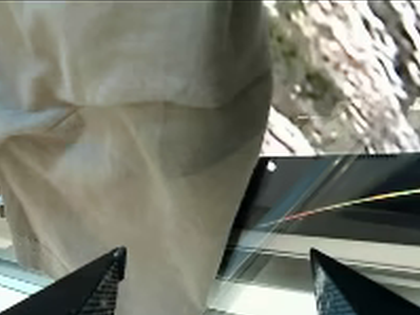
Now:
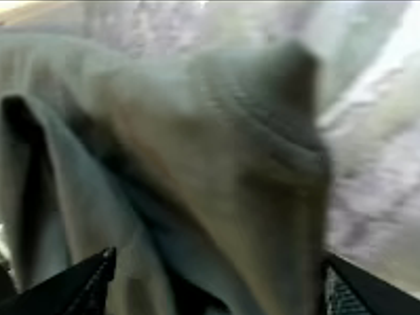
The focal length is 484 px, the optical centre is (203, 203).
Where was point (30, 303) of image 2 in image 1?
on the gripper
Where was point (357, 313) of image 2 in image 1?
on the gripper
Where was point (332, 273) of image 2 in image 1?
on the gripper
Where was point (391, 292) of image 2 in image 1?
on the gripper
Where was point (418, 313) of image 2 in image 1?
on the gripper
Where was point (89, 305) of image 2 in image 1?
on the gripper
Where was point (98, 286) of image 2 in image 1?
on the gripper
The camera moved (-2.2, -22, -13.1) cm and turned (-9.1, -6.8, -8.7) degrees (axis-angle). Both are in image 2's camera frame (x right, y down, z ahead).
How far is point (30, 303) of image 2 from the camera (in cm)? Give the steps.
Match in image 1: it moves with the camera, so can't triangulate
Depth by eye: about 11.8 cm
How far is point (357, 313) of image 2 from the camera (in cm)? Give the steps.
Match in image 1: it moves with the camera, so can't triangulate
Depth by eye: about 13.5 cm
